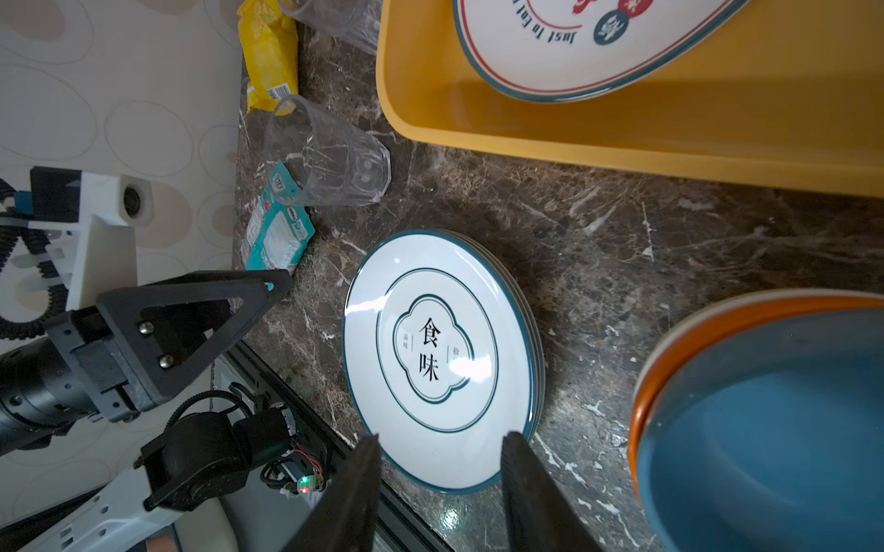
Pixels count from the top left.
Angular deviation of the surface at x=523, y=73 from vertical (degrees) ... 57
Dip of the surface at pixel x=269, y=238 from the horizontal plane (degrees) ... 4
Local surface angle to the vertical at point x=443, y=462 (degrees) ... 54
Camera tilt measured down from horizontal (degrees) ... 54
